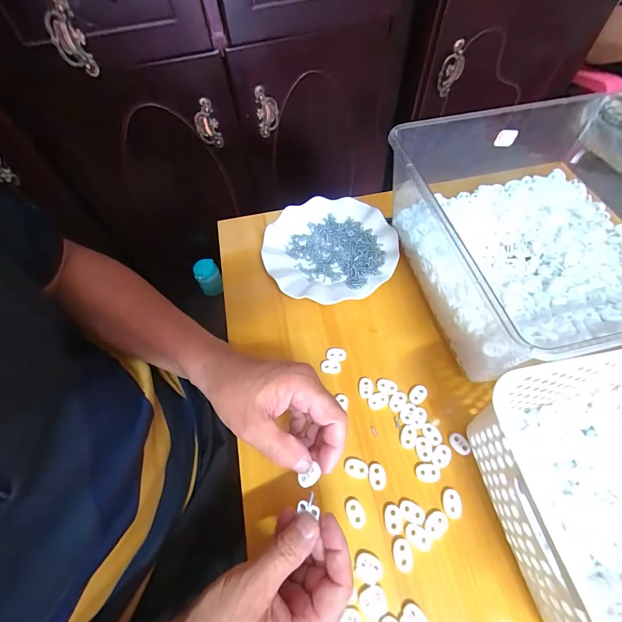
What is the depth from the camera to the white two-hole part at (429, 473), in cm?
31.5
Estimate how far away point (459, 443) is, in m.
0.324
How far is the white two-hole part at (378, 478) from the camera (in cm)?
31.4
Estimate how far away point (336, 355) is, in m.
0.378
